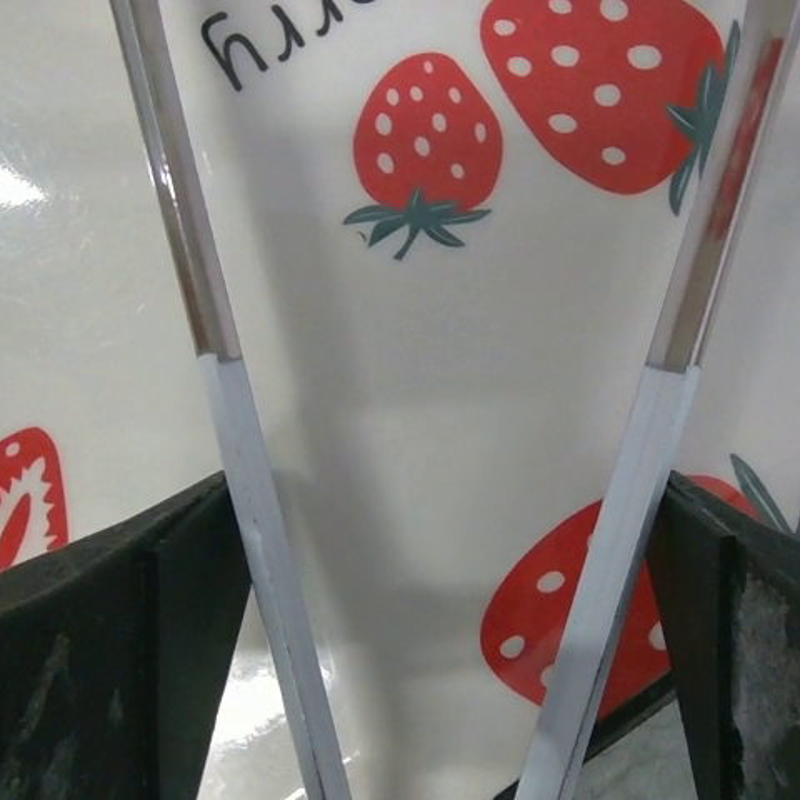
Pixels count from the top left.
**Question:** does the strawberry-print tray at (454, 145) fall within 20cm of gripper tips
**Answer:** Yes.

